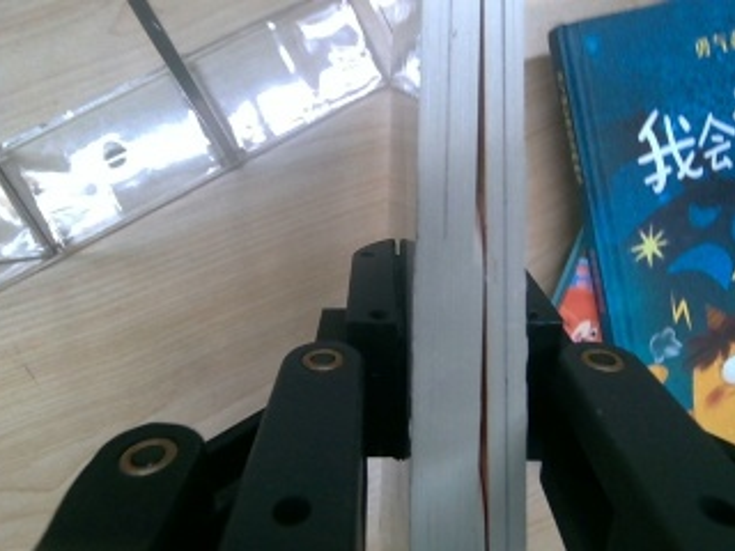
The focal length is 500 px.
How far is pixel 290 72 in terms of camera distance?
0.211 meters

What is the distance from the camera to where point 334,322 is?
3.66 inches

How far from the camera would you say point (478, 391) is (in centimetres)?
7.1

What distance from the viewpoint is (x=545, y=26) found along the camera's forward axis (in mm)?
228

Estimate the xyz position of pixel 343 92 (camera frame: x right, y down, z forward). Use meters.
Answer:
(-0.010, -0.079, 0.215)

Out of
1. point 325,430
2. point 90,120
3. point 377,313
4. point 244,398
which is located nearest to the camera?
point 325,430

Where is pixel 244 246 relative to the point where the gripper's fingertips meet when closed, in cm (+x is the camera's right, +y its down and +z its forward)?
(-6.6, -1.4, 10.5)

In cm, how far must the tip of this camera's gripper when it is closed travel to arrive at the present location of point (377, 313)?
2.8

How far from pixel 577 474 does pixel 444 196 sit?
0.146ft

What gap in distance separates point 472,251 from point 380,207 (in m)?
0.155

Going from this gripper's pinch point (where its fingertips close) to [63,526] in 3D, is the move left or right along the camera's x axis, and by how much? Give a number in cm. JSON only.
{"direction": "left", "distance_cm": 4.3}

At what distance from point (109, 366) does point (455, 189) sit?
193mm

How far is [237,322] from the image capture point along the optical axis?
21.9 centimetres

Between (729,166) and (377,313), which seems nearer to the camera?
(377,313)

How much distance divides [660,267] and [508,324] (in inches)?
7.28

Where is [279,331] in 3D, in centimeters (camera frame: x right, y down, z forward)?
(-3.9, 2.5, 22.3)

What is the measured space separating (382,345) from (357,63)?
0.552ft

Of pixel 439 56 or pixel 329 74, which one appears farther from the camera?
pixel 329 74

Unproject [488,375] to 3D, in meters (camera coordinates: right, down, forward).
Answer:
(0.017, 0.014, 0.072)

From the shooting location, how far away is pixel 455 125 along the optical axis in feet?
0.236

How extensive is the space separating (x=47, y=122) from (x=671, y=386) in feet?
0.962

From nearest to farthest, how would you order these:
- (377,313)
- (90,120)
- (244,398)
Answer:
1. (377,313)
2. (90,120)
3. (244,398)

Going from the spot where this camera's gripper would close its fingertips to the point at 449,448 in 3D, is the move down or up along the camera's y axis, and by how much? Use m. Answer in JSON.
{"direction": "down", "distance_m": 0.023}

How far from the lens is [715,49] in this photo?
0.212m

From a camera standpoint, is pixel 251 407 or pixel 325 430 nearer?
pixel 325 430

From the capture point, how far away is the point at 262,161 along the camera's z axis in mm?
213

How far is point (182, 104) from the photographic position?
0.673ft
